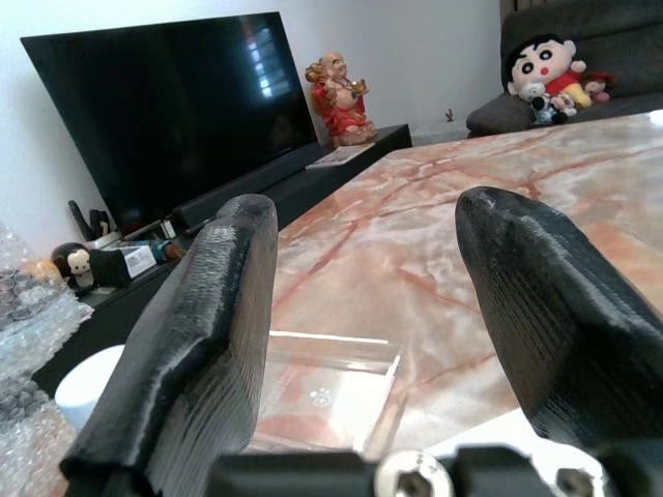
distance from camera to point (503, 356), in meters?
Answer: Roughly 0.080 m
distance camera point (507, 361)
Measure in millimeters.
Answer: Roughly 79 mm
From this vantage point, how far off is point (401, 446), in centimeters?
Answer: Roughly 22.2 cm
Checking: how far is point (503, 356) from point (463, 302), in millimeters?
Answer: Roughly 264 mm
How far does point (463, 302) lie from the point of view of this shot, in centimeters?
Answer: Roughly 33.3 cm
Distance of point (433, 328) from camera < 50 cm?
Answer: Yes
